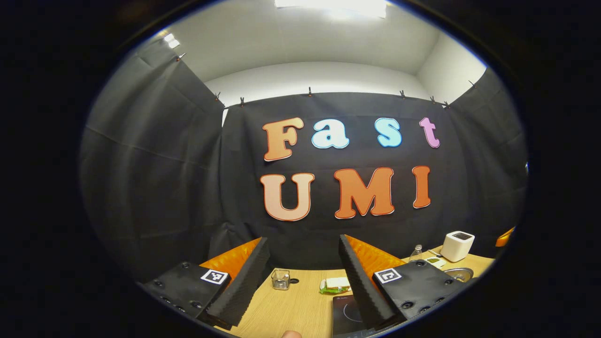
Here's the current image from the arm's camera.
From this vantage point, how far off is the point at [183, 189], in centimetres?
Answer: 55.0
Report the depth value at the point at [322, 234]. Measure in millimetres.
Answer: 761
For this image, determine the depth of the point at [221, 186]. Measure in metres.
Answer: 0.877
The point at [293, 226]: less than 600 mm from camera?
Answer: no
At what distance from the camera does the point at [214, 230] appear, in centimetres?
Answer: 70.4
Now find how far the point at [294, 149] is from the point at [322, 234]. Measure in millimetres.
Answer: 592
